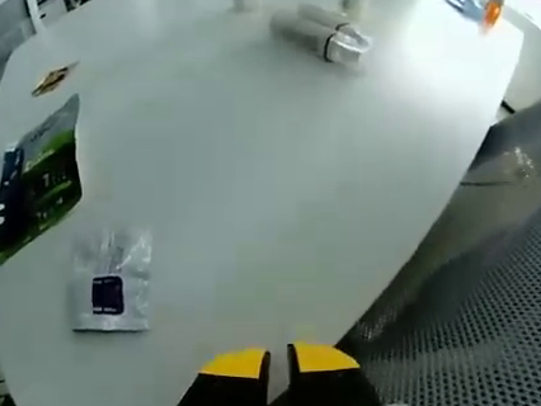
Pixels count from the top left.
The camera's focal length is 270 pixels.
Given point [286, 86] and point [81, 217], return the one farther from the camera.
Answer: point [286, 86]
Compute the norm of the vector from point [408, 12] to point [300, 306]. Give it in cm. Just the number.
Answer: 60.3
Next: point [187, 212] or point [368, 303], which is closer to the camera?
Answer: point [368, 303]
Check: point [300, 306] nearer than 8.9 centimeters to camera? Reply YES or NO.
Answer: NO.
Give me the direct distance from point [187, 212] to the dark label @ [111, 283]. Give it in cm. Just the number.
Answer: 6.5
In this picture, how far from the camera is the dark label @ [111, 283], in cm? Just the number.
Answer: 13.5
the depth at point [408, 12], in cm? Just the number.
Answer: 40.8
